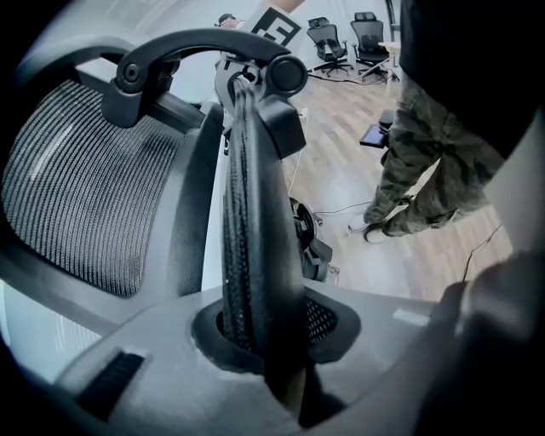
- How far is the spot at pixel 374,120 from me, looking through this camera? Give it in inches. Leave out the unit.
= 39.5
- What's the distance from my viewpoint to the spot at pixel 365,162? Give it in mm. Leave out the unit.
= 956
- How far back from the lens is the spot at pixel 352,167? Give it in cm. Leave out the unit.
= 100.4
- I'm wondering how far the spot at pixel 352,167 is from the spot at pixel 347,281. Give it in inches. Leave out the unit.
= 37.5
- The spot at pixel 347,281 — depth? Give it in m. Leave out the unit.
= 0.783
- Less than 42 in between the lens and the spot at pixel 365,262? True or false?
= true
